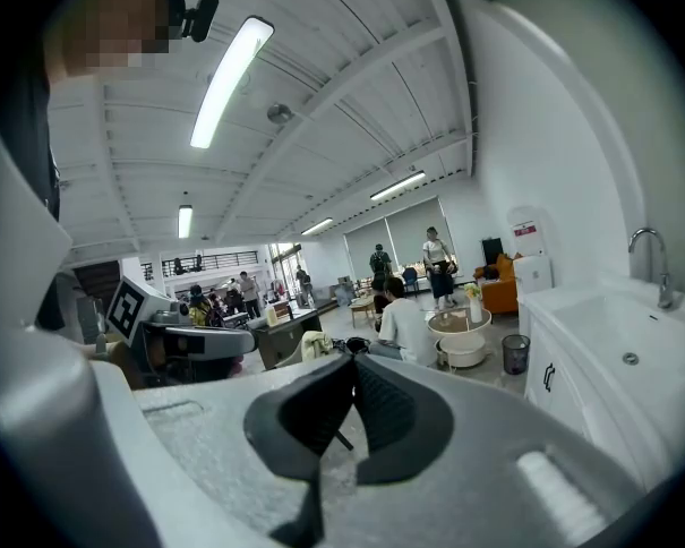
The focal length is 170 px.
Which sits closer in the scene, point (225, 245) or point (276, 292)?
point (225, 245)

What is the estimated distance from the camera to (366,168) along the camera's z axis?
9.879 ft

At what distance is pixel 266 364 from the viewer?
2.096 m

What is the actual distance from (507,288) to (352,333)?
282.6 cm

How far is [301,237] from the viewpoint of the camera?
5.511 m

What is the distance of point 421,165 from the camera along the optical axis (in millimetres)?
3254

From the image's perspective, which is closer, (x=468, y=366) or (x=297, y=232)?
(x=468, y=366)

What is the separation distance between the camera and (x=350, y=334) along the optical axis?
342.0 centimetres

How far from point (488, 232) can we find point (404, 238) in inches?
95.30

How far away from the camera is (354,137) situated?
6.897ft

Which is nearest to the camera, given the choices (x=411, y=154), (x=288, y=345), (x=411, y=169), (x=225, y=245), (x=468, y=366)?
(x=468, y=366)

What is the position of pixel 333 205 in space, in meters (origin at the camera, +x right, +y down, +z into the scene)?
(-0.230, -1.680, 4.022)

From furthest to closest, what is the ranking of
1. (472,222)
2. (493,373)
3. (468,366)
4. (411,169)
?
(472,222), (411,169), (468,366), (493,373)

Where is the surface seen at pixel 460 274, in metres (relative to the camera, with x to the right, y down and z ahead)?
(3.317, 0.025, 4.236)

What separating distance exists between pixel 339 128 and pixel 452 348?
2.935m

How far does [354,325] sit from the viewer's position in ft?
12.492

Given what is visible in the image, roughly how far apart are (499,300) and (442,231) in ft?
10.462

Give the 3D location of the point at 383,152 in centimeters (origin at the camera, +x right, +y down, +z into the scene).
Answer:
(69.9, -214.2, 257.8)

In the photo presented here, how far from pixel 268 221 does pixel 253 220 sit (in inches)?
18.05

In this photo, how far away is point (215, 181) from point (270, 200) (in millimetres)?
1299

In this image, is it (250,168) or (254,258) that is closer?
(250,168)

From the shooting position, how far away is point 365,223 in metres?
5.613

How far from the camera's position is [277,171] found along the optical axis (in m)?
2.478
